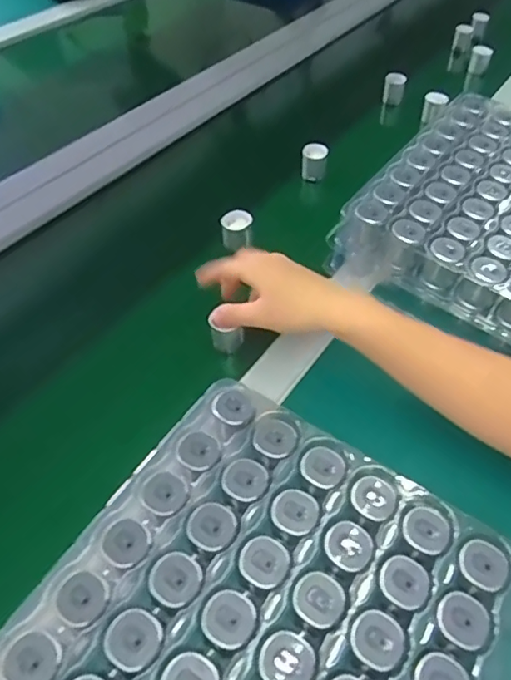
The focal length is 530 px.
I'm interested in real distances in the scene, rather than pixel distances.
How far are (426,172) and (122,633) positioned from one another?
462 mm

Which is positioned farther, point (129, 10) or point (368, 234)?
point (129, 10)

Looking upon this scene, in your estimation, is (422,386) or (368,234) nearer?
(422,386)

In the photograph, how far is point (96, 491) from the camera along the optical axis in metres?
0.76

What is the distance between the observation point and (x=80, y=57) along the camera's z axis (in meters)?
1.09

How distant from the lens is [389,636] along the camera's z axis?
32.5 centimetres

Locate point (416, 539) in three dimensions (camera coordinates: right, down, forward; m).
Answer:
(0.107, 0.128, 0.354)

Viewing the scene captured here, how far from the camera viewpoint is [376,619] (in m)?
0.33

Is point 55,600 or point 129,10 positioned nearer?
point 55,600

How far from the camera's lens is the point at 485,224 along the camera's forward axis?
475 mm

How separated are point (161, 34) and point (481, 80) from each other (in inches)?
34.89

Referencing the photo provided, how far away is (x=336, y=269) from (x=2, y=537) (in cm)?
53.3

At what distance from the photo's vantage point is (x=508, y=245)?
1.499ft

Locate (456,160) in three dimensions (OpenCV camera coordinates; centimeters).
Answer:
(21.9, -19.6, 53.8)

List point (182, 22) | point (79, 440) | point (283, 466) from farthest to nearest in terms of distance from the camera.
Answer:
point (182, 22)
point (79, 440)
point (283, 466)

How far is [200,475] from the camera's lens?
38.5 cm

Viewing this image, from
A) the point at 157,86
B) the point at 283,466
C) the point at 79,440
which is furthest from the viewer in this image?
the point at 157,86

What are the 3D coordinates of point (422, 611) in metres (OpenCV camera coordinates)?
(0.102, 0.160, 0.328)

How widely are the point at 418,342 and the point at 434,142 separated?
0.29 meters

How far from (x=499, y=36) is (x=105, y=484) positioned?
3.243 ft

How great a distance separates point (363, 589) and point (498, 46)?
0.95 m

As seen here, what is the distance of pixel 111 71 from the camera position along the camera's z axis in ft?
3.92

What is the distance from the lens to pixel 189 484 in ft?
1.25
